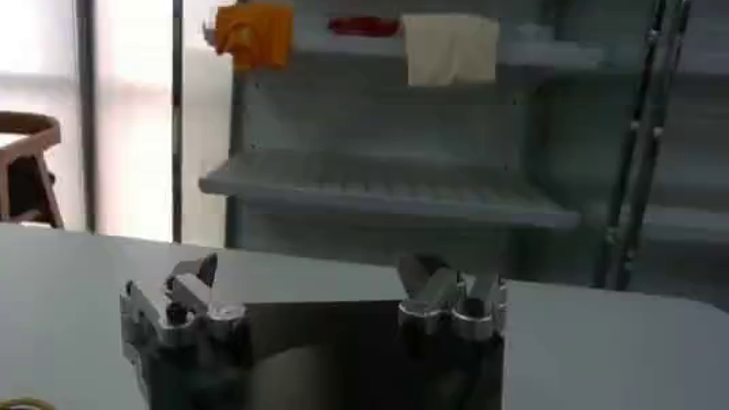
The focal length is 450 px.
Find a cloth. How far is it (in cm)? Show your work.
Location: (452, 41)
Edges: (405, 50), (495, 50)
Size in pixels = 495 - 405 = 90 px
True size ≈ 19.3 cm
Depth = focal length × true size / size in pixels = 450 × 19.3 / 90 = 96.5 cm
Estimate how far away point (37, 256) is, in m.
0.529
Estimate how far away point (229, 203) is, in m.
1.521
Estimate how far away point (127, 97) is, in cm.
178.6
